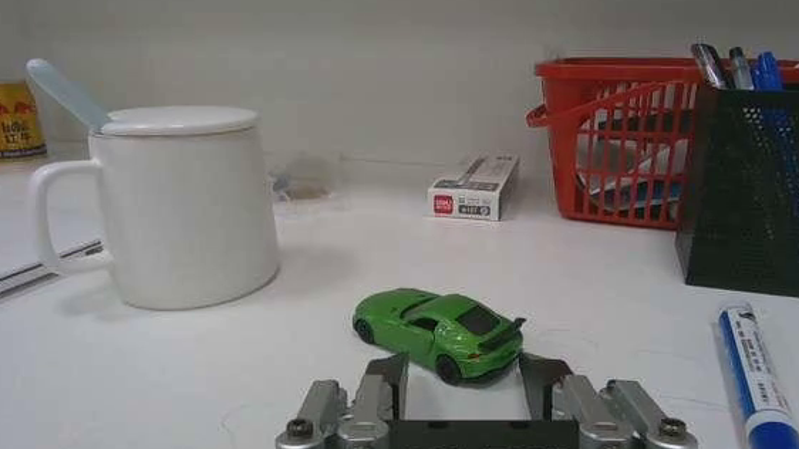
From where this photo was taken, how far away is the small box, in meters? A rough figure will do.
0.44 m
From where this photo was taken, how far away is the red basket, in meters? A rough figure will do.
0.38 m
From where this photo was taken, how far away is the lid, in meters? A rough figure will do.
0.27 m
From where this photo was taken, how far away is the tiny green toy car, in meters? A rough figure will do.
0.23 m
From where this photo was taken, how far away is the blue marker, in meters? A rough figure will do.
0.19 m
How wide does the hand have to open to take the tiny green toy car, in meters? A rough figure will do.
0.04 m
